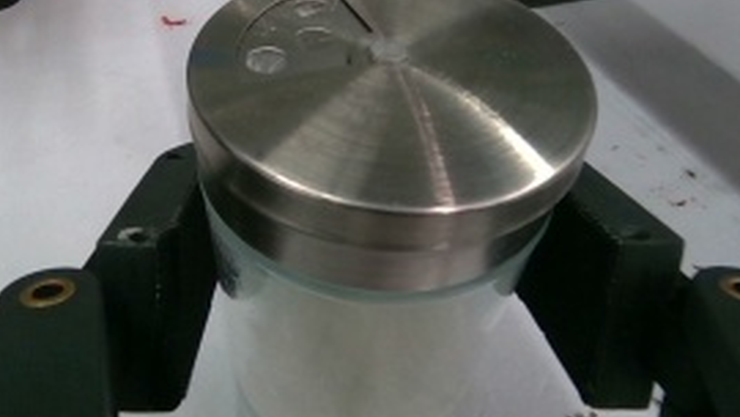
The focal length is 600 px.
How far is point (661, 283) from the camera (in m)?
0.068
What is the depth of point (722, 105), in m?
0.230
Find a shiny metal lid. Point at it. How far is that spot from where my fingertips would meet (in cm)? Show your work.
Where the fingertips would meet: pixel (356, 184), depth: about 11.2 cm
Shiny metal lid: pixel (393, 94), depth: about 5.6 cm
Forward = object depth - fingertip depth = 5.6 - 11.2 = -5.6 cm
Right of the fingertips: about -0.1 cm
Down from the fingertips: about -1.2 cm
Distance = sqrt(forward^2 + right^2 + down^2) = sqrt((-5.6)^2 + (-0.1)^2 + (-1.2)^2) = 5.7 cm
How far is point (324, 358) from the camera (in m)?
0.065
